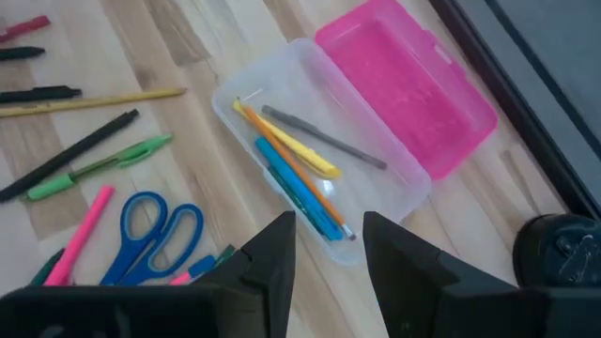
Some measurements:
Would turning the camera right swing it away from or toward the yellow pencil at (80, 103)? -> away from
Suppose the yellow pencil at (80, 103) slid a tiny bit right within the picture. Would its on-screen distance from the orange pencil at (249, 112) grow? -> no
